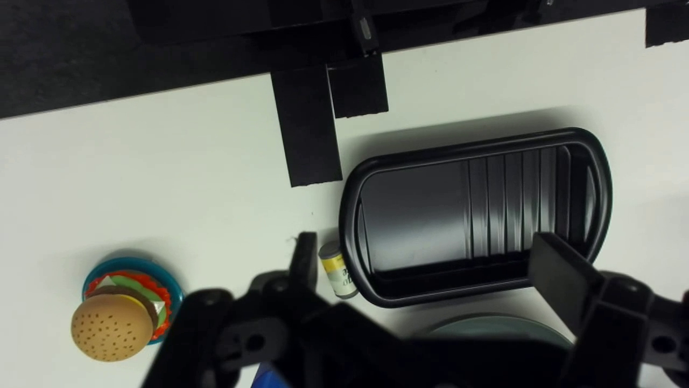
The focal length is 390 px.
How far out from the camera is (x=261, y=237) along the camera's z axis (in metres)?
0.39

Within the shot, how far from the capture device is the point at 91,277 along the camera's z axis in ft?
1.26

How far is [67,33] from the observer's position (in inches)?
39.87

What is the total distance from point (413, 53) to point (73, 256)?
37.9cm

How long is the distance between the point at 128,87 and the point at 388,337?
119.0 cm

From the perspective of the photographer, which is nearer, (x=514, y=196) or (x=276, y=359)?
(x=276, y=359)

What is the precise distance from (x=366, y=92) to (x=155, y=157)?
203mm

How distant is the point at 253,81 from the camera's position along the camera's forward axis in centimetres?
35.1

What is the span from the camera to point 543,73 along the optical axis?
0.36 m

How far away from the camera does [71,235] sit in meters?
0.38

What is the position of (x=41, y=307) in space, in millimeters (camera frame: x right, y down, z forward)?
(-310, 115, 402)

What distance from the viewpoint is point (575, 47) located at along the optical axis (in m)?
0.36

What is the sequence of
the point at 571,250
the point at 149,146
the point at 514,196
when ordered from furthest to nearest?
the point at 514,196, the point at 149,146, the point at 571,250

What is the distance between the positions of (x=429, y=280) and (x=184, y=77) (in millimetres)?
926

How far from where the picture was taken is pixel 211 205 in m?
0.38

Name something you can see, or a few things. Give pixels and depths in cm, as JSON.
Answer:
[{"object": "toy burger", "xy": [112, 326], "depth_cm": 33.7}, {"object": "small can", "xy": [338, 271], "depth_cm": 37.7}, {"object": "black tray", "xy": [420, 215], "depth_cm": 39.1}]

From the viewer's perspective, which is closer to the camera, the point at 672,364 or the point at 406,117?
the point at 672,364

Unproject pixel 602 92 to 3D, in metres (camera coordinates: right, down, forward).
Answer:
(0.241, -0.096, 0.371)
